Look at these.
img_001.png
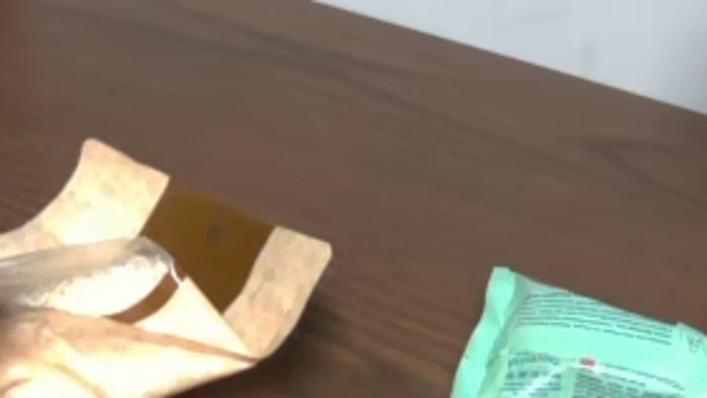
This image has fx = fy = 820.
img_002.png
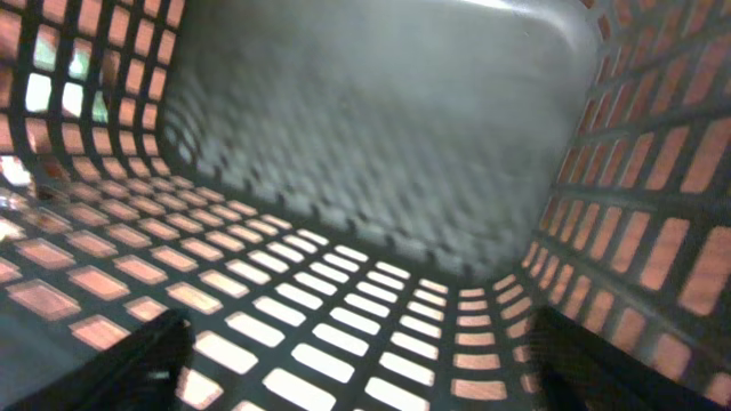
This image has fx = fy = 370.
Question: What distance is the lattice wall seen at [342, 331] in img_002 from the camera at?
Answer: 191 mm

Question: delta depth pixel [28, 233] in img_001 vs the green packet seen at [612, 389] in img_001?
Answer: 64 mm

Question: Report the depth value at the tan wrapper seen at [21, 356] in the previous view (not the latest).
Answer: 284 mm

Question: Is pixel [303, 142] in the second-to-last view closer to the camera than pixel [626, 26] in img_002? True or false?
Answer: false

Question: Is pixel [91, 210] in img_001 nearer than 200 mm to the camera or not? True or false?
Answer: false

